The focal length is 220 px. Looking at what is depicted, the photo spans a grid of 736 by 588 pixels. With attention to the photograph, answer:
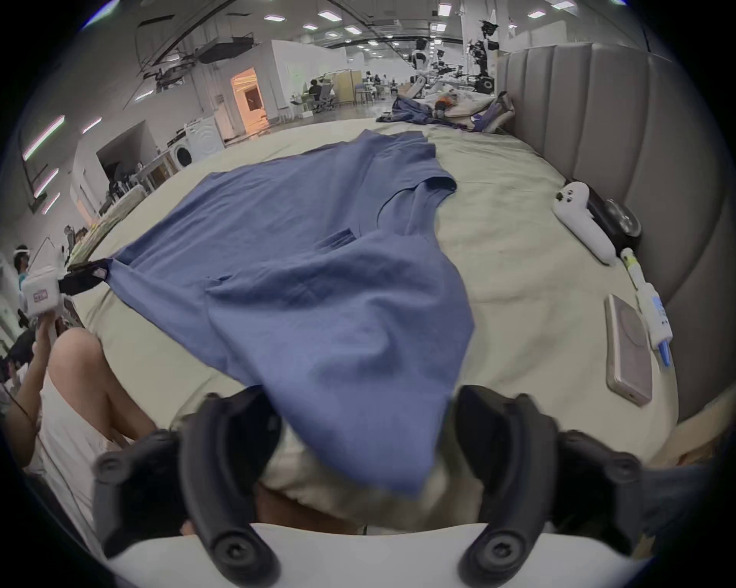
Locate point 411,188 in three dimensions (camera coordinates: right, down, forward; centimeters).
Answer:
(5.4, -13.2, 24.9)

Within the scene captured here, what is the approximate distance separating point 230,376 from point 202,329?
59mm

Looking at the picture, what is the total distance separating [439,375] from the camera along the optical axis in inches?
4.36

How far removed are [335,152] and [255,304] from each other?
1.142 feet

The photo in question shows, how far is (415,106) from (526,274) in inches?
34.19

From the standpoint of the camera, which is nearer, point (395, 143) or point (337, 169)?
point (337, 169)

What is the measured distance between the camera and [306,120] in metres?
4.237

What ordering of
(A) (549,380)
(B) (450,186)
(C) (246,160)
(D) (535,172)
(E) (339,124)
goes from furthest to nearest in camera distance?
(E) (339,124) → (C) (246,160) → (D) (535,172) → (B) (450,186) → (A) (549,380)

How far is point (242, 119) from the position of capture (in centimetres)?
446.5

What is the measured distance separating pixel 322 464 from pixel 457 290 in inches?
5.27

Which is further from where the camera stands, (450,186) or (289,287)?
(450,186)

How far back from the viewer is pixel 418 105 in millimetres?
635

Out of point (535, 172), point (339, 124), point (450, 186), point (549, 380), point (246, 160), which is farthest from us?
point (339, 124)

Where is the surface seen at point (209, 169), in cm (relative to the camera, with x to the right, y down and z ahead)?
(-62.4, -49.6, 61.8)

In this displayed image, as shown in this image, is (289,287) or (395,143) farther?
(395,143)

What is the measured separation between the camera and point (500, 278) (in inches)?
6.28

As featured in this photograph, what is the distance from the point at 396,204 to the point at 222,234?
0.744 ft

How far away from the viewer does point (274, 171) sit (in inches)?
14.03

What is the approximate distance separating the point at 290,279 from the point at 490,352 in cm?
14.6

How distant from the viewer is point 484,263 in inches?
6.74

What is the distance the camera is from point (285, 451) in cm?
10.0

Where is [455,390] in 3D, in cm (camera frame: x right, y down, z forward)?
(5.2, 5.6, 11.4)

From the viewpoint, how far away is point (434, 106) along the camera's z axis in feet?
1.899
